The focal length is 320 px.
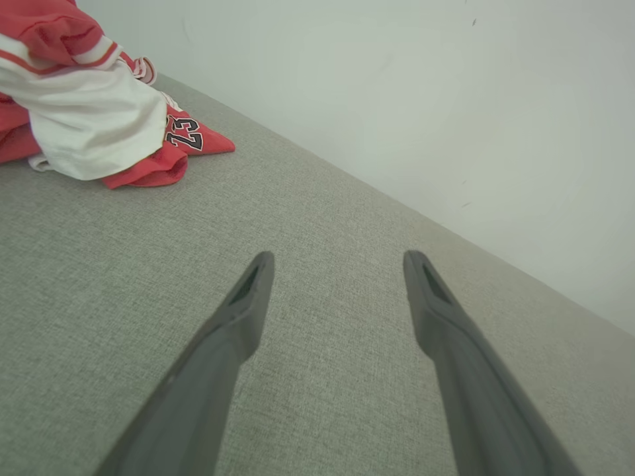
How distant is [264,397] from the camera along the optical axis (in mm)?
175

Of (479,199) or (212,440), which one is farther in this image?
(479,199)

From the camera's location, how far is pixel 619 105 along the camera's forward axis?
480 millimetres

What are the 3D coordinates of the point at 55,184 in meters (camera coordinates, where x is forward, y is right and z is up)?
(0.219, -0.177, 0.036)

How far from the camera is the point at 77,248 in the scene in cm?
19.3

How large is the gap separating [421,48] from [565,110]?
0.264 metres

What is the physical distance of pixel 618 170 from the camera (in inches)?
20.79

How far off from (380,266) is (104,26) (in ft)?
2.084

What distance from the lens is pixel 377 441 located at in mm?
183

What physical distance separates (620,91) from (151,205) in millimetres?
687

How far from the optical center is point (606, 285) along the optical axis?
644 millimetres

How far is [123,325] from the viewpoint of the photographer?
0.570ft

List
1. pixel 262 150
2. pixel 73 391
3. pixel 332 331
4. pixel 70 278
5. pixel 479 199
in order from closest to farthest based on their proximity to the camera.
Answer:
pixel 73 391 < pixel 70 278 < pixel 332 331 < pixel 262 150 < pixel 479 199

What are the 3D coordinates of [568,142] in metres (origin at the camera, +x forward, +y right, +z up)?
(0.524, 0.439, 0.169)

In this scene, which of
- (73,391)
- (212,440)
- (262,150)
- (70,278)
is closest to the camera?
(212,440)

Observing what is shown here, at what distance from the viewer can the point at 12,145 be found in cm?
20.5

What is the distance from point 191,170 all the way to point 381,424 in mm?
252

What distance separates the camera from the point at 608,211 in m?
0.568

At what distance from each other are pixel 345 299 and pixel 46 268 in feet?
0.625

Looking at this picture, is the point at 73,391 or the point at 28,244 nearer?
the point at 73,391

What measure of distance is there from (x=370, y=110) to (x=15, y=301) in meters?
0.533

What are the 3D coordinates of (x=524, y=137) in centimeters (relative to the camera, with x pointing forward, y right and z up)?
(53.4, 36.2, 17.8)

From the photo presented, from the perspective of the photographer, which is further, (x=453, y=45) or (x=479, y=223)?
(x=479, y=223)
